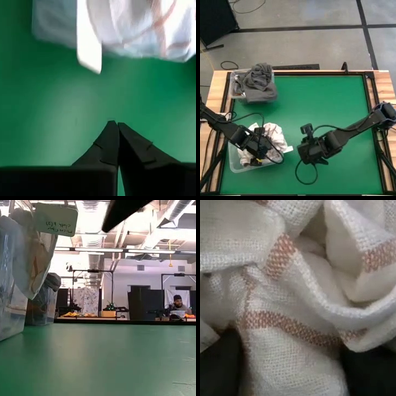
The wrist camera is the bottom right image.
Can you tell if the cream towel at (271,271) is more than 10 centimeters away from the camera? Write 1 for yes and 0 for no.

0

Find the distance between the surface at (217,257) and the camera.

8.2 centimeters

Let me know the depth of the surface at (344,253).

8.5 centimeters

Range to the surface at (212,292)?

8.9 centimeters

Estimate depth: the surface at (384,209).

9.5 centimeters

